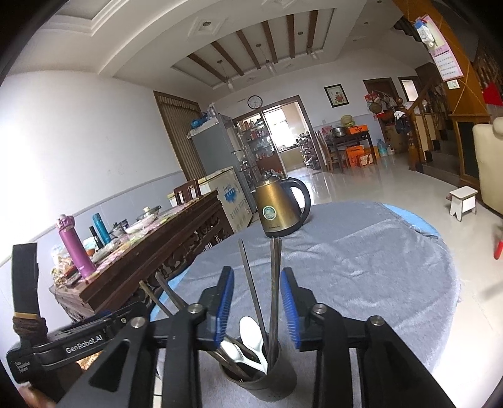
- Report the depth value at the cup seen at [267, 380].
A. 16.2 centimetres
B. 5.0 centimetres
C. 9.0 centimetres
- A
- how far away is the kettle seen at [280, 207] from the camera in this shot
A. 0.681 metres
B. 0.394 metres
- A
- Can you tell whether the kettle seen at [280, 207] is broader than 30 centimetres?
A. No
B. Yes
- A
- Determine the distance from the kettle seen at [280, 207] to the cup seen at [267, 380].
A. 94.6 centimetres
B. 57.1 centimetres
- B
